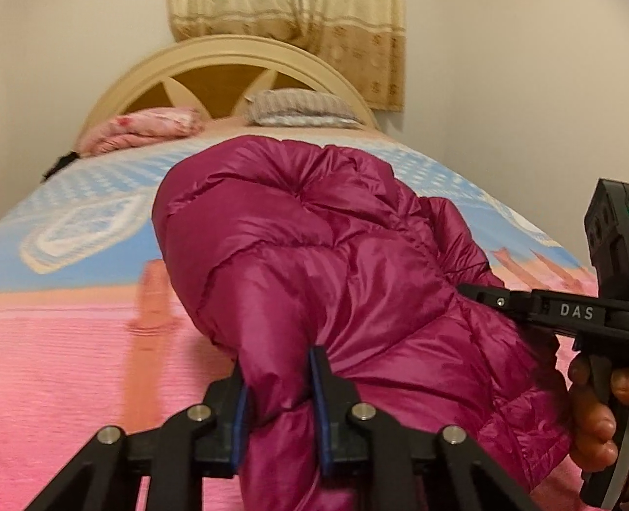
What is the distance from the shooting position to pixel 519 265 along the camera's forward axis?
0.48m

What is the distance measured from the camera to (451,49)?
1595 mm

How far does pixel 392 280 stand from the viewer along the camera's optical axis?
14.0cm

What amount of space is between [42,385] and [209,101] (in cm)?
171.9

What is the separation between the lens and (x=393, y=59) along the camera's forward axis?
161.8 centimetres

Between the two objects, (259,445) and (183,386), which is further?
(183,386)

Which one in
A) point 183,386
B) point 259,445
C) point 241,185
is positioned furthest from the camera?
point 183,386

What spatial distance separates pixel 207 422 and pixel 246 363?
1.14 inches

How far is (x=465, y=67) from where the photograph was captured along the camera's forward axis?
155.1 cm

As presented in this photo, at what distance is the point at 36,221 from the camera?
509 mm

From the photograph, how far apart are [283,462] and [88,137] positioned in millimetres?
1521

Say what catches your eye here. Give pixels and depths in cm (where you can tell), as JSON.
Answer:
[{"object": "jacket", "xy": [314, 257], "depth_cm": 13.6}, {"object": "bed", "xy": [19, 385]}]

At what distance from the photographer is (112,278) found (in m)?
0.36

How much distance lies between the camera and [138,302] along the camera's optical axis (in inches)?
12.86

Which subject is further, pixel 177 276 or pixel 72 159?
pixel 72 159

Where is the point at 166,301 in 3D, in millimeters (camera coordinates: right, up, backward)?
(-182, -55, -334)

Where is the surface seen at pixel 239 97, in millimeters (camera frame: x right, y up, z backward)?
(-415, 939, -1556)

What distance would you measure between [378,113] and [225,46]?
106.5 centimetres
